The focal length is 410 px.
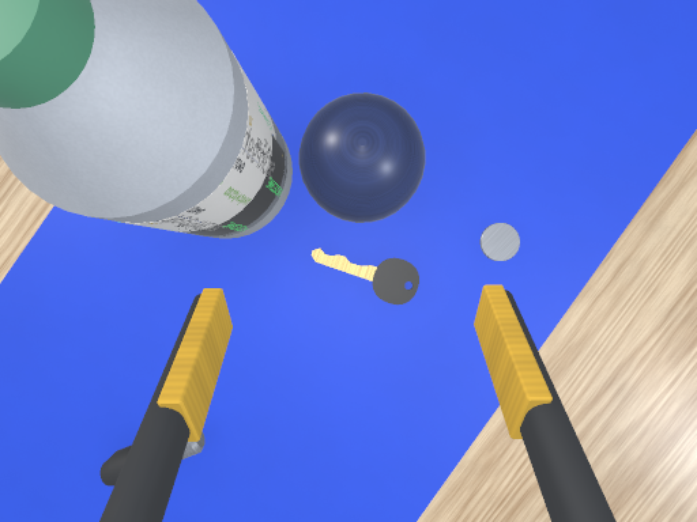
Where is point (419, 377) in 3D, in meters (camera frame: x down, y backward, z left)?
(0.056, -0.199, -0.034)

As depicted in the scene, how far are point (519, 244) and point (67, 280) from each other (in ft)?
0.719

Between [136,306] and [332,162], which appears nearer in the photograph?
[332,162]

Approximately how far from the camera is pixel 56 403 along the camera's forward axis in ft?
0.666

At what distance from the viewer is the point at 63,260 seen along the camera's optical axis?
0.203 m

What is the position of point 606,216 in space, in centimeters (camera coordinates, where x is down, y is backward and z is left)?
(-2.1, -19.7, -12.3)

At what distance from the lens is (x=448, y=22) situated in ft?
0.653

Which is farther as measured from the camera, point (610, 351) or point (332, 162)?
point (610, 351)

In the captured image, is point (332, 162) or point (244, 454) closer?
point (332, 162)

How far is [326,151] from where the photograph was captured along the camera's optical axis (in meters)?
0.151

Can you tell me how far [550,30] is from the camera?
0.198 metres

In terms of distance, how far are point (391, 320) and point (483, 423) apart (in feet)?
0.217

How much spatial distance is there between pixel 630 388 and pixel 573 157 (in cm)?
11.4

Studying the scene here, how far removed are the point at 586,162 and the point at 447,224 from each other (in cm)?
7.2

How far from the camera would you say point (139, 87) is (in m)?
0.087

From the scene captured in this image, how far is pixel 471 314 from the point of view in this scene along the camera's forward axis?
19.9cm

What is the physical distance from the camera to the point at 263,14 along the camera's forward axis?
7.91 inches
